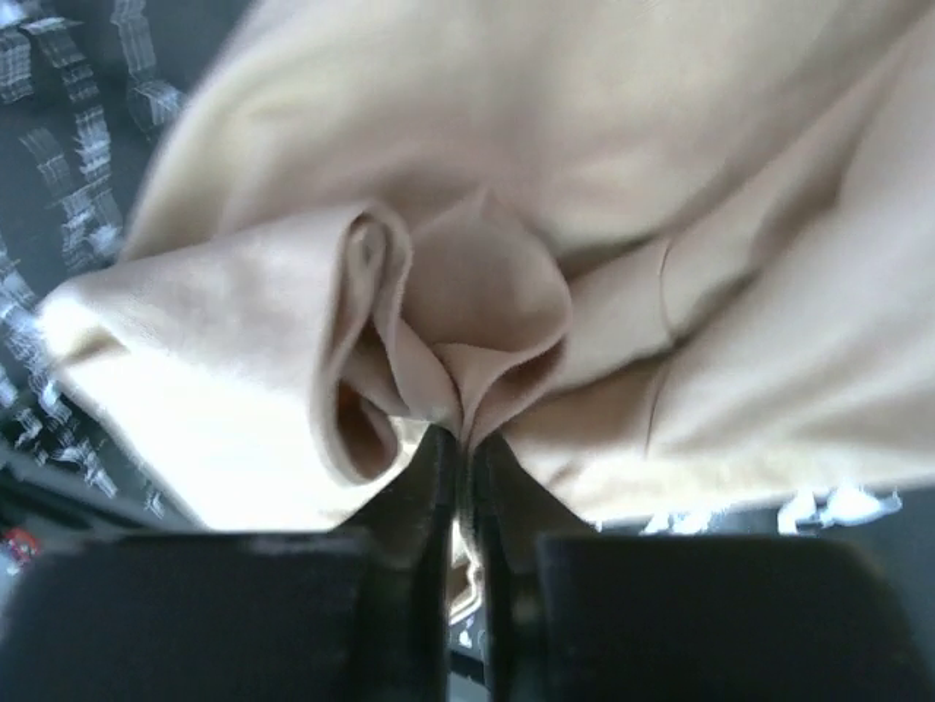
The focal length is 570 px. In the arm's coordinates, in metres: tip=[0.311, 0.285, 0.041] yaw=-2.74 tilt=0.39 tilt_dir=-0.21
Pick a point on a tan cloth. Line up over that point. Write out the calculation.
Tan cloth: at (621, 233)
Going straight down, the gripper lands at: (505, 351)
Gap right in the image ≈ 0.029 m
Gap up in the image ≈ 0.045 m
Image right, in the arm's axes = (cos(yaw), sin(yaw)) = (cos(-2.74), sin(-2.74)) = (-0.920, -0.391)
Image up, in the arm's axes = (-sin(yaw), cos(yaw)) = (0.391, -0.920)
Move = gap right * image right + gap up * image up = 0.029 * (-0.920, -0.391) + 0.045 * (0.391, -0.920) = (-0.009, -0.053) m
New position = tip + move = (0.311, 0.285) + (-0.009, -0.053) = (0.302, 0.232) m
Distance to move = sqrt((-0.009)^2 + (-0.053)^2) = 0.054 m
Already lined up (within 0.02 m)? 0.054 >= 0.02, so no
